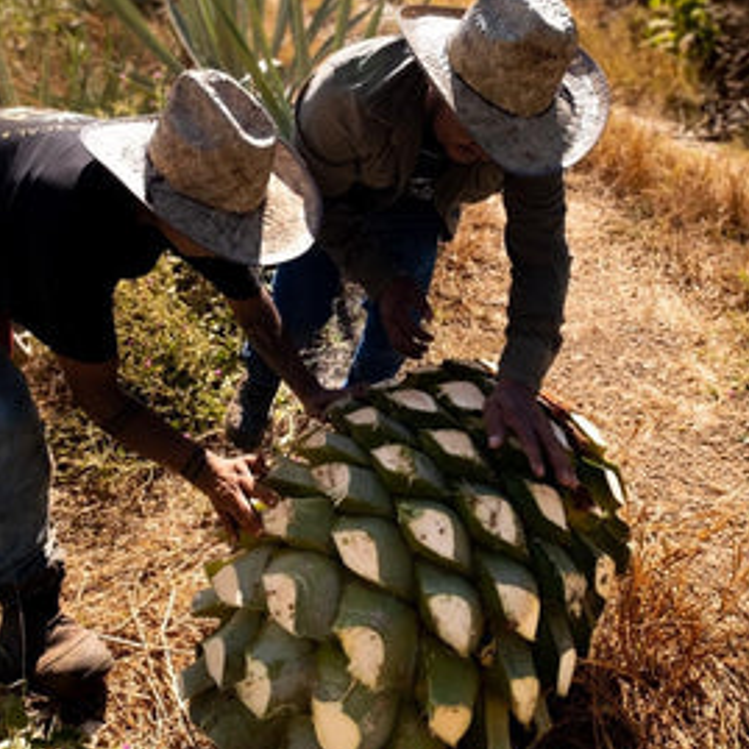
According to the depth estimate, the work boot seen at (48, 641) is 1.58 m from the camera.
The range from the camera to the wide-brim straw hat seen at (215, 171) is 1.35 m.
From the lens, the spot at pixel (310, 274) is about 2.08 m away.
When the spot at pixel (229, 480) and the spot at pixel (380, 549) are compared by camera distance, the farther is the spot at pixel (229, 480).
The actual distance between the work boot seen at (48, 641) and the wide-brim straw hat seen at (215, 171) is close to 0.86 m.
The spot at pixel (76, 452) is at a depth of 2.06 m.
